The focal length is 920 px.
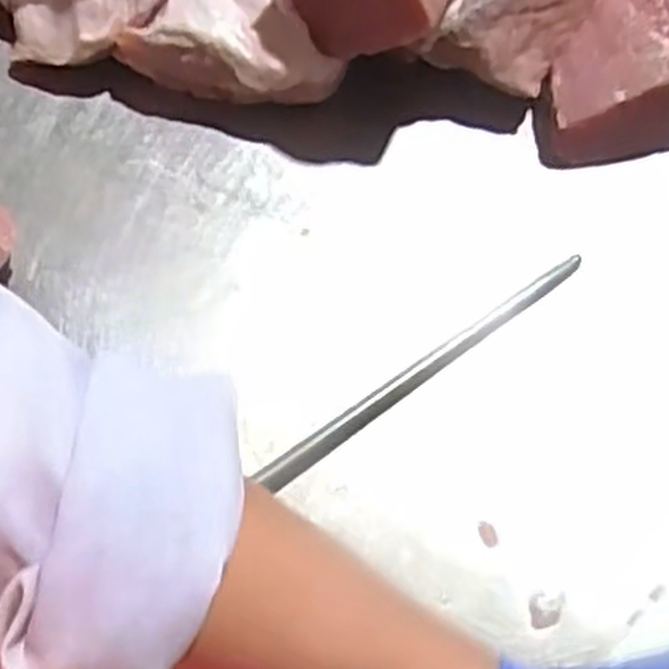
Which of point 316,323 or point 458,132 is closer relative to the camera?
point 316,323

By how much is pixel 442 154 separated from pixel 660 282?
184mm

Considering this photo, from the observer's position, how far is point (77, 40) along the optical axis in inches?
26.51

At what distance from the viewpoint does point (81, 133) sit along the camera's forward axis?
2.273 ft

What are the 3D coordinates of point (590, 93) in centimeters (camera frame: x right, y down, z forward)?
(18.5, -17.4, 68.2)

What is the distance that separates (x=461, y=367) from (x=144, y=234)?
245 mm

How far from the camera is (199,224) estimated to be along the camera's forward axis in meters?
0.673

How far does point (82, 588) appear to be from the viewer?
11.03 inches

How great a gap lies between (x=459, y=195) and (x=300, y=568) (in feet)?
1.390

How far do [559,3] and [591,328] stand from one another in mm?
239

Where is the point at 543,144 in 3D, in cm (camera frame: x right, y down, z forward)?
(15.5, -14.1, 69.6)

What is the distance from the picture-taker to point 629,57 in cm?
68.2

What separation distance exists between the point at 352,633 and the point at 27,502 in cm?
11.5

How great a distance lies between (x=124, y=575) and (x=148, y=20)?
1.614 feet

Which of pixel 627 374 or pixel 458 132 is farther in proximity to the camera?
pixel 458 132

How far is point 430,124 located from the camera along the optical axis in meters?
0.710

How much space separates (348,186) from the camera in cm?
68.6

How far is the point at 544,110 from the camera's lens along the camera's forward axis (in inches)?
27.81

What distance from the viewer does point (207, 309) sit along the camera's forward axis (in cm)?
65.1

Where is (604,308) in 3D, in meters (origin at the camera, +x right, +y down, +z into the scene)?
(0.191, -0.018, 0.655)

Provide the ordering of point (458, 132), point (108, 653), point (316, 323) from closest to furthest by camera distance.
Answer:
point (108, 653) → point (316, 323) → point (458, 132)

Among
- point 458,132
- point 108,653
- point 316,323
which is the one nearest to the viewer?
point 108,653

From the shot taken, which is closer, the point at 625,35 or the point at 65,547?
the point at 65,547
